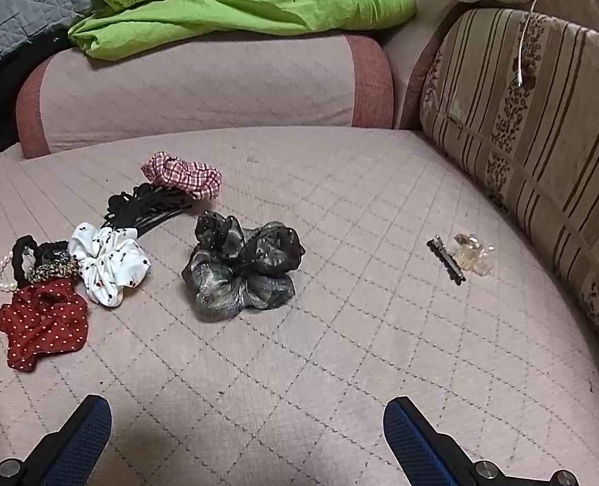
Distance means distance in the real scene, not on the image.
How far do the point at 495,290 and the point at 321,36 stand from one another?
52.1 cm

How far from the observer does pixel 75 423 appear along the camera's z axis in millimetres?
66

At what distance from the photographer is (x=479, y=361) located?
224 millimetres

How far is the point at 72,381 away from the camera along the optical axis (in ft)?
0.577

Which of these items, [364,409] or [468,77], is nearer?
[364,409]

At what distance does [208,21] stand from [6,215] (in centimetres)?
45.0

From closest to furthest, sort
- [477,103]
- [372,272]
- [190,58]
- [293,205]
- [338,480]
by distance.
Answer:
[338,480] < [372,272] < [293,205] < [477,103] < [190,58]

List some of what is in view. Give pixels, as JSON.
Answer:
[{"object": "pearl bracelet", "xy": [1, 272]}]

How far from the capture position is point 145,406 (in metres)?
0.173

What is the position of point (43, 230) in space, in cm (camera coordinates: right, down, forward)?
(-29.6, -2.9, 30.3)

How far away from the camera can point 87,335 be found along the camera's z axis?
0.208 meters

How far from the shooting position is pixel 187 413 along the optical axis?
0.174 meters

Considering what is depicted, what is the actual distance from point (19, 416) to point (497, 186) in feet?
2.035

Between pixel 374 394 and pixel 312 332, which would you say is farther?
pixel 312 332

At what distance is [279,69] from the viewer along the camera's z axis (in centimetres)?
53.3

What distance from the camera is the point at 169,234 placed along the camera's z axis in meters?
0.312

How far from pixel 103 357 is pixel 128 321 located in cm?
3.7

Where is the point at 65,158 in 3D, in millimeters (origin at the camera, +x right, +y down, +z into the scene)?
(-400, -171, 464)
